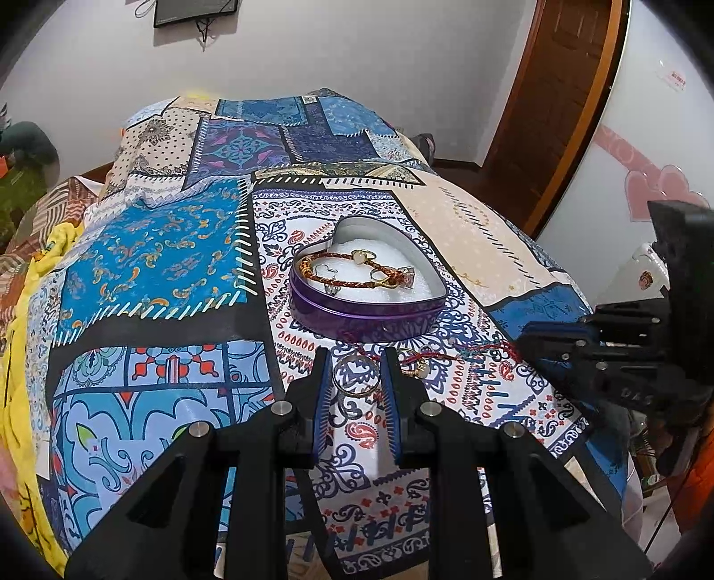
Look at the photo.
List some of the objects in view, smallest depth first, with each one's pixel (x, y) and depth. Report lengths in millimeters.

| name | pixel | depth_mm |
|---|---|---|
| purple heart-shaped tin | [334, 317] | 156 |
| brown braided bracelet | [403, 277] | 182 |

